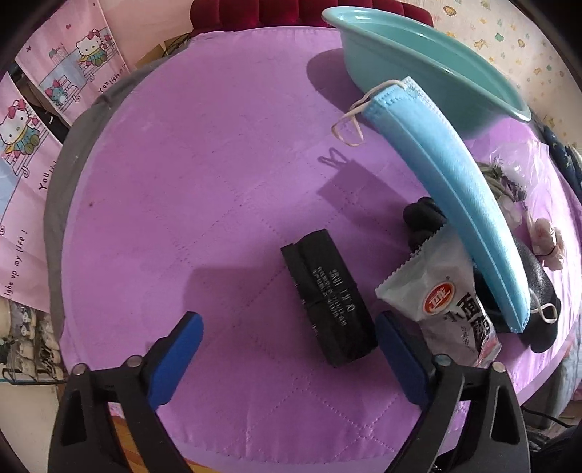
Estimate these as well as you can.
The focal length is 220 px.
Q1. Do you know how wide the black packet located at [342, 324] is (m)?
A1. 0.030

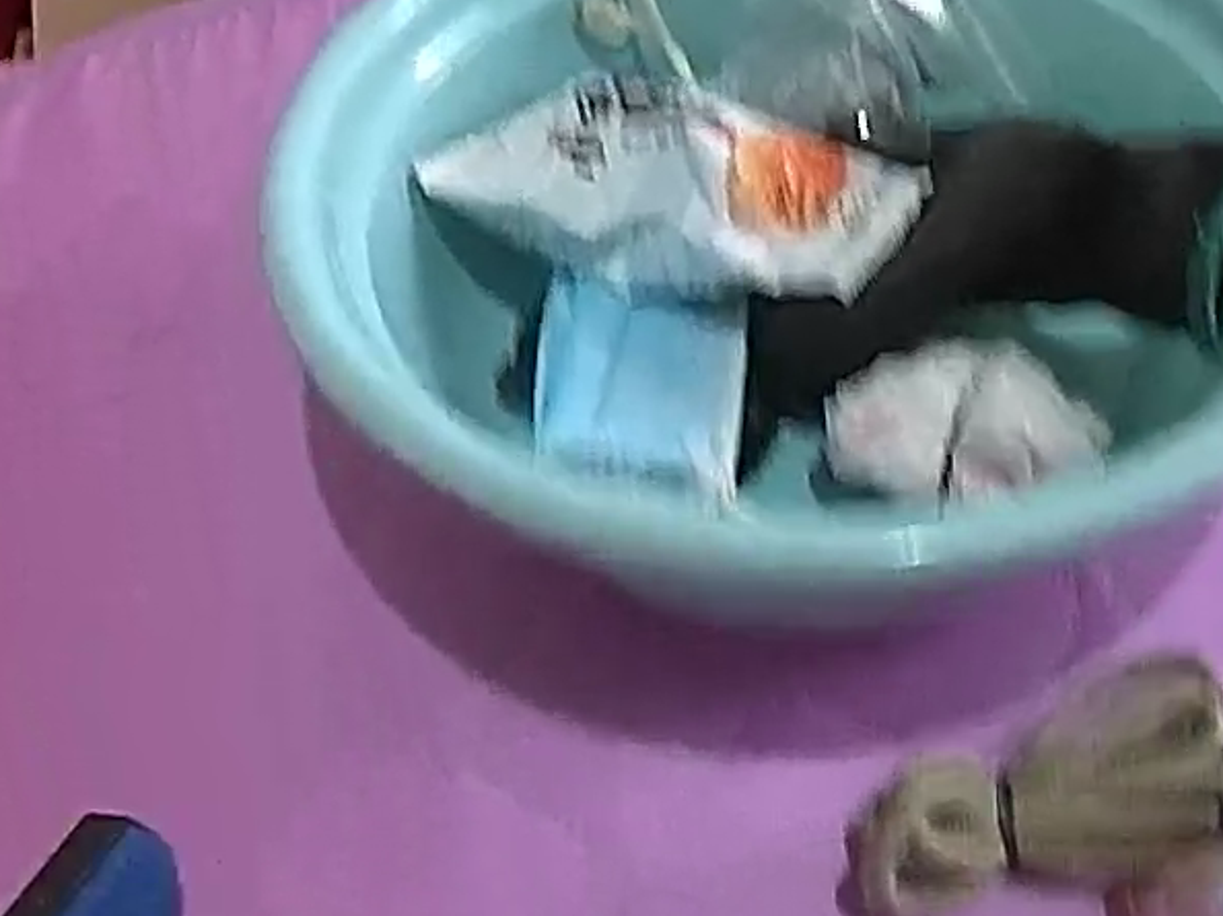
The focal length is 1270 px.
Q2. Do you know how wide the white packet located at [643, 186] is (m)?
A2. 0.056

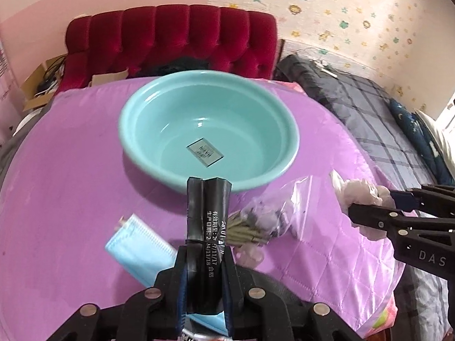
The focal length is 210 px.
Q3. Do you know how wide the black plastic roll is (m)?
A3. 0.020

